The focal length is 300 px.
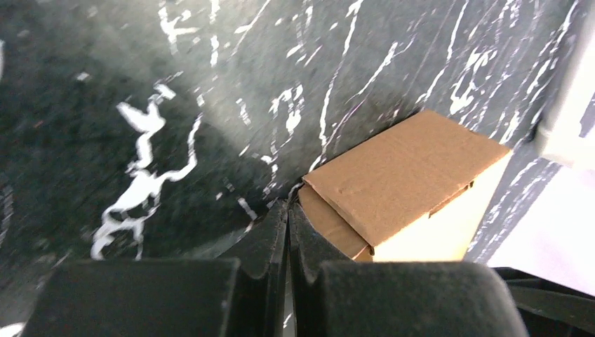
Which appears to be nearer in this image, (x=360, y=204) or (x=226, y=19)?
(x=226, y=19)

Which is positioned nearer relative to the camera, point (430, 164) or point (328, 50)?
point (328, 50)

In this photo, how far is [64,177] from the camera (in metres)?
0.087

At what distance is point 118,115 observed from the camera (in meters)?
0.087

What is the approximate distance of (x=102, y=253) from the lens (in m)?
0.108

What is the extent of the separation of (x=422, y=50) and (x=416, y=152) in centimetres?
5.1

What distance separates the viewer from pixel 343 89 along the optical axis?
5.26 inches

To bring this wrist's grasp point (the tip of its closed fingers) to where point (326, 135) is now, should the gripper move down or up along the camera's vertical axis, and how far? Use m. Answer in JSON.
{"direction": "up", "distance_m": 0.034}

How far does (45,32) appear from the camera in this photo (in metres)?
0.069

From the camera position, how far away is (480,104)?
0.220m

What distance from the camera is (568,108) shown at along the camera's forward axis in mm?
284

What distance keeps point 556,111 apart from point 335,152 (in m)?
0.282

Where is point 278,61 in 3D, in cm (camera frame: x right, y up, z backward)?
(-0.5, 3.9, -10.8)

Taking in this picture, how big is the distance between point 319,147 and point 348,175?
0.063 ft

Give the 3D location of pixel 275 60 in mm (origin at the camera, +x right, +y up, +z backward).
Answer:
(-6, 39, -107)

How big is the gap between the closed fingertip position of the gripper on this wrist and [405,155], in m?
0.064

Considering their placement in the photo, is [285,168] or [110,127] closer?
[110,127]

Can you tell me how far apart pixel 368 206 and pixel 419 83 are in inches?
3.10

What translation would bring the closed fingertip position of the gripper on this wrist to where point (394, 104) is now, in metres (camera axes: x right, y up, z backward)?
(0.057, 0.053, -0.011)

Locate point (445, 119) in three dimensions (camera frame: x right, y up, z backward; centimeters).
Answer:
(8.4, 2.9, -16.5)

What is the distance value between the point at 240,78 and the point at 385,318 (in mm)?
90

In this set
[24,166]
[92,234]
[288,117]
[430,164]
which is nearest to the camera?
[24,166]

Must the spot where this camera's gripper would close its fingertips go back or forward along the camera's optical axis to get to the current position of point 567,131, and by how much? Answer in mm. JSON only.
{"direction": "forward", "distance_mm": 159}

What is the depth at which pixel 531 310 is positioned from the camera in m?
0.209

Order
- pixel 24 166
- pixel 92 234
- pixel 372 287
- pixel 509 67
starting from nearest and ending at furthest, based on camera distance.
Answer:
pixel 372 287
pixel 24 166
pixel 92 234
pixel 509 67

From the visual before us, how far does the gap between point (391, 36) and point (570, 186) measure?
652 mm

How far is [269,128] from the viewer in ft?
0.397
